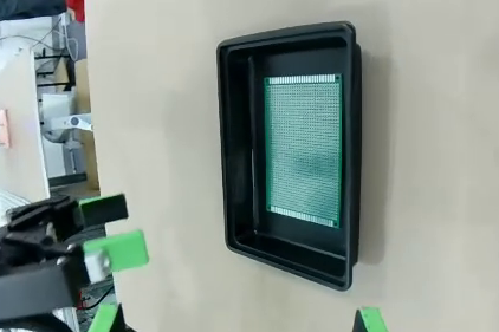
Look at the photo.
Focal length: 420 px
**Question:** What is the distance between the camera and the board-carrying tray at 289,83?
**Answer:** 33.8 centimetres

**Question:** How long is the board-carrying tray at 289,83, measured along its longest visible side?
**Answer:** 18.9 centimetres

